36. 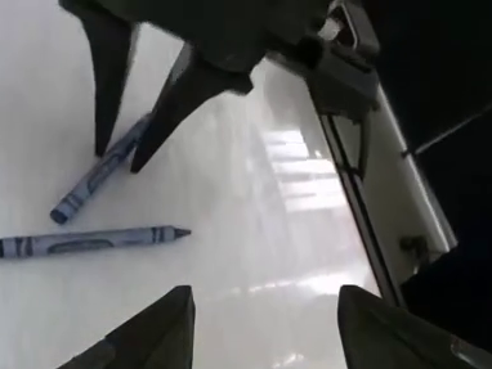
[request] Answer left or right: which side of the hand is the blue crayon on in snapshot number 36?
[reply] Left.
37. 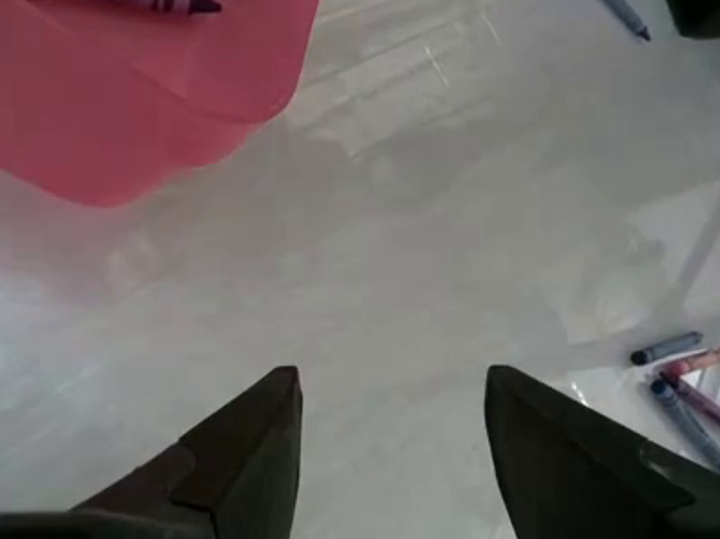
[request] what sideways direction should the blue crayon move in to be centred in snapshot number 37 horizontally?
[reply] Left.
